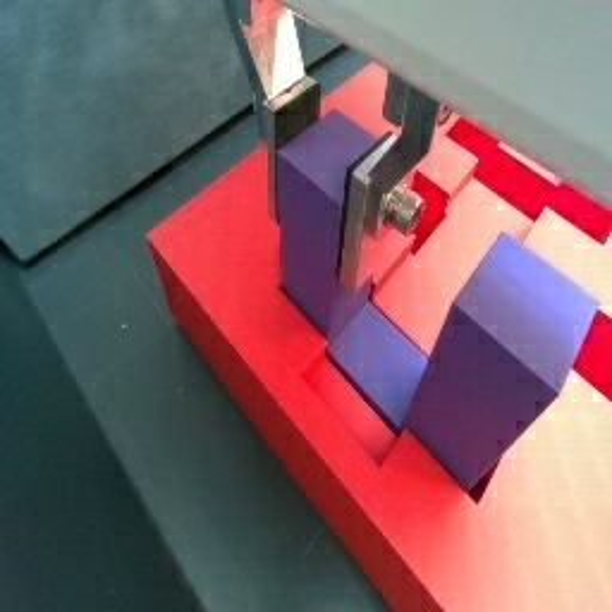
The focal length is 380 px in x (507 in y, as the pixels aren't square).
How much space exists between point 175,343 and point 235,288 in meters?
0.068

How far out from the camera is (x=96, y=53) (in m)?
0.251

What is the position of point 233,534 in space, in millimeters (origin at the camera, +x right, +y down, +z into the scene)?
(-31, 79, 174)

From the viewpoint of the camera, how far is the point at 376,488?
0.135m

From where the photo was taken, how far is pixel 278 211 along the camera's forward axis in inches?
5.91

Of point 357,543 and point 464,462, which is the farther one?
point 357,543

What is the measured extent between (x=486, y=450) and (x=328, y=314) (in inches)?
2.67

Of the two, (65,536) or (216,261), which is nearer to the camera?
(65,536)

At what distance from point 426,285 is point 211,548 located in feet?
0.460

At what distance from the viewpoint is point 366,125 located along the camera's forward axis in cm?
23.1

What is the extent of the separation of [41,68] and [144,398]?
17.4cm

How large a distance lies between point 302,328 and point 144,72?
0.204 meters

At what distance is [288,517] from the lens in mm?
178

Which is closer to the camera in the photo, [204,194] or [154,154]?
[204,194]

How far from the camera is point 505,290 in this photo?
10.6 cm

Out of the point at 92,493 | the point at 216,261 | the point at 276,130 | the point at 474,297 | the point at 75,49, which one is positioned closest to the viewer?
the point at 474,297

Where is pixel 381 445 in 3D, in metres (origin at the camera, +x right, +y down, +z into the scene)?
(0.035, 0.043, 0.157)

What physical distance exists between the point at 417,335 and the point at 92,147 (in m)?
0.230

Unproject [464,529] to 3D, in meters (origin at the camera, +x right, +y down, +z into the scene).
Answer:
(0.058, 0.058, 0.130)

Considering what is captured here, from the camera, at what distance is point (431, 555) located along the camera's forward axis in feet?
0.412

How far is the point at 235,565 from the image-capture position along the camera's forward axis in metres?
0.168

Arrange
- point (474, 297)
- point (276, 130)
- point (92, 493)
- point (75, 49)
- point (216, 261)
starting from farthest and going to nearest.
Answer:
point (75, 49), point (216, 261), point (92, 493), point (276, 130), point (474, 297)

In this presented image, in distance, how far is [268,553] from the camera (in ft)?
0.561
